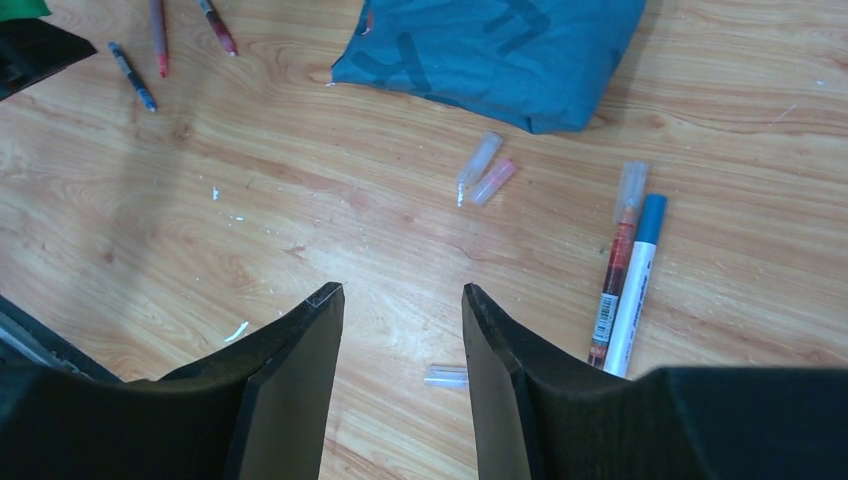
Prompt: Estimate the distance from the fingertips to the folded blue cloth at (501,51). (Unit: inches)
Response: The gap is 7.5 inches.

